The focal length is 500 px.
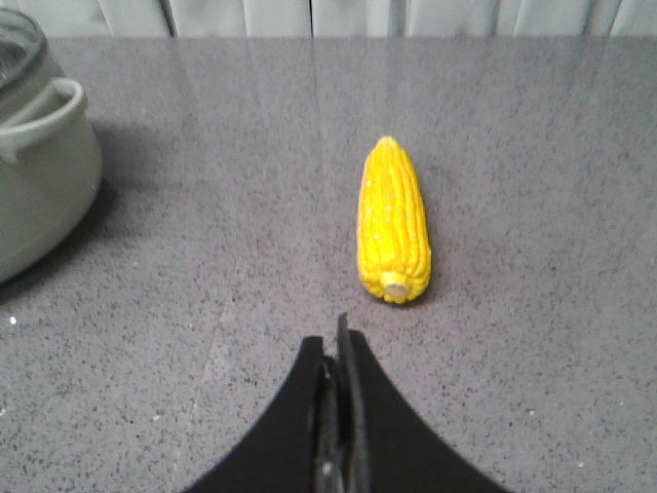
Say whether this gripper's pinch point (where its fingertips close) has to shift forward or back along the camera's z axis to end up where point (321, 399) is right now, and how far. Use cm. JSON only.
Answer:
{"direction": "back", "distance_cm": 2.8}

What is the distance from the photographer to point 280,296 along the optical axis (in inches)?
14.47

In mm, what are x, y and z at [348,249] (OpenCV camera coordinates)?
(18, 12, 399)

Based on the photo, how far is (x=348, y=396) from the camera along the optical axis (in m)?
0.089

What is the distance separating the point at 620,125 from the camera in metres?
0.506

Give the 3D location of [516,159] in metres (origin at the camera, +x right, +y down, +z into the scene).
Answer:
(0.179, -0.070, 0.473)

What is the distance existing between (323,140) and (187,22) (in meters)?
0.322

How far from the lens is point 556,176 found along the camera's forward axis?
454 millimetres

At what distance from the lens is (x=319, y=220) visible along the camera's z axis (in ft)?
1.394

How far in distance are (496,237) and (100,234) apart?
323mm

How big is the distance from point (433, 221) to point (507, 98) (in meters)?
0.221

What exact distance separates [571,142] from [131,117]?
1.489 feet

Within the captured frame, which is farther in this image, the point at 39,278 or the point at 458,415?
the point at 39,278

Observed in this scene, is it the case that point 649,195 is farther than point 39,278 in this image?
Yes

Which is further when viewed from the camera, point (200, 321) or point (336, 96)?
point (336, 96)

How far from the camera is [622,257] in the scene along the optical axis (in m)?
0.381

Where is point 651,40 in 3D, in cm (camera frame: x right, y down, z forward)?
(41.1, -24.4, 64.1)

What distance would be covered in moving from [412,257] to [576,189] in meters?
0.200

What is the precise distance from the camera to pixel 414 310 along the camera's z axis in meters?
0.354

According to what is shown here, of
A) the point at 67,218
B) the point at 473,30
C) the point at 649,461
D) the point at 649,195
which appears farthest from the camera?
the point at 473,30

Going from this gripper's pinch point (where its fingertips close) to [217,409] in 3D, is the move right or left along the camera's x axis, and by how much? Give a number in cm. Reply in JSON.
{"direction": "left", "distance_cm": 6.8}

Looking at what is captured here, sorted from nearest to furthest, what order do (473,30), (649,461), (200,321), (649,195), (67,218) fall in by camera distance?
(649,461) < (200,321) < (67,218) < (649,195) < (473,30)

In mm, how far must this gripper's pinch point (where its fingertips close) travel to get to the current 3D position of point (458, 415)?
210

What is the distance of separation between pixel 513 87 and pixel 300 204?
300 millimetres

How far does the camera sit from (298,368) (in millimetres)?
96

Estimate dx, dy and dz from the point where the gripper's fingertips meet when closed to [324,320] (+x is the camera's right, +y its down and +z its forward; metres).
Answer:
(-0.003, 0.028, 0.234)

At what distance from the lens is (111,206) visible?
0.447m
